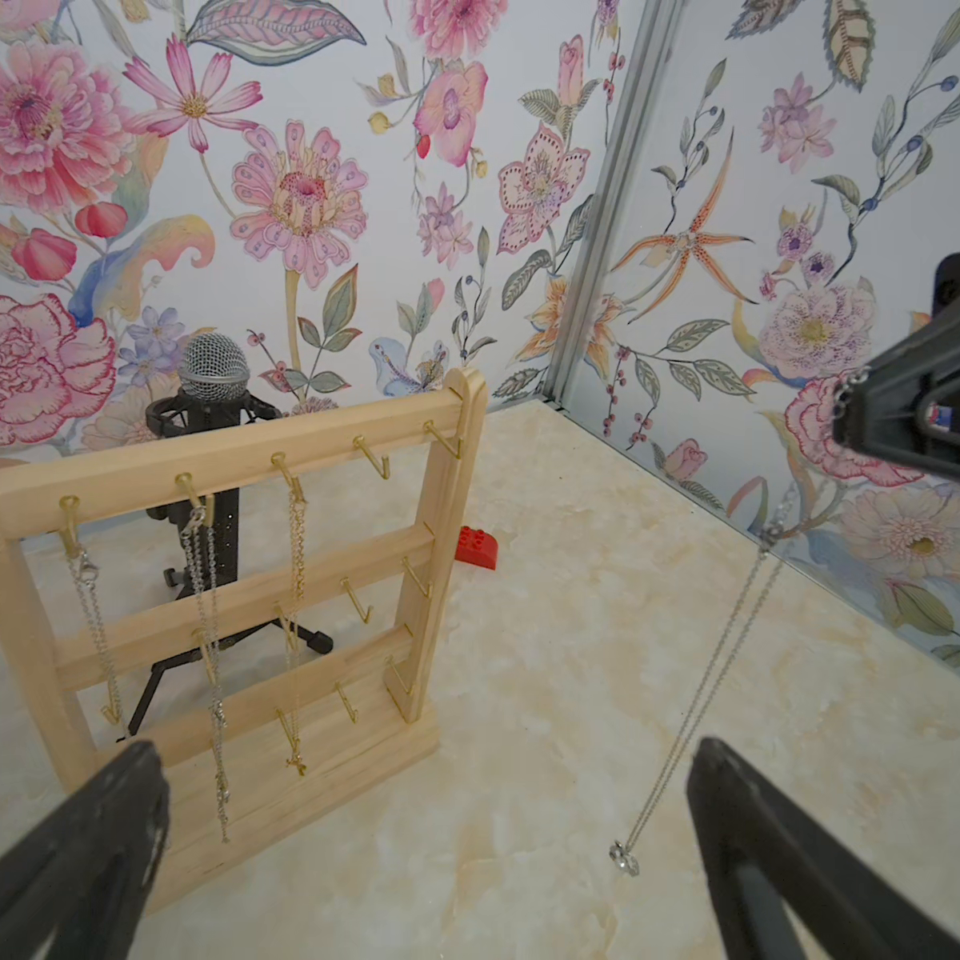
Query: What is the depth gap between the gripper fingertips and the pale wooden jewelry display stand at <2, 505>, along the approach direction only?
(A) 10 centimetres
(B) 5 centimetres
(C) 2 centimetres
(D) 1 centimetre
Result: A
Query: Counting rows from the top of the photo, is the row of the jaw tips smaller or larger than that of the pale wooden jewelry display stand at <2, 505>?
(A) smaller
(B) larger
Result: B
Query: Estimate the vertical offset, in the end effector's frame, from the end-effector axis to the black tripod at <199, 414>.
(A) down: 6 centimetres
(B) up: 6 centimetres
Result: A
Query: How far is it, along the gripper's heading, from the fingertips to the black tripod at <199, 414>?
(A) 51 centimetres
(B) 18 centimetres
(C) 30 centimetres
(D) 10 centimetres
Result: C
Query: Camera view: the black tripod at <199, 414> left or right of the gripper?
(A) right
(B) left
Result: B
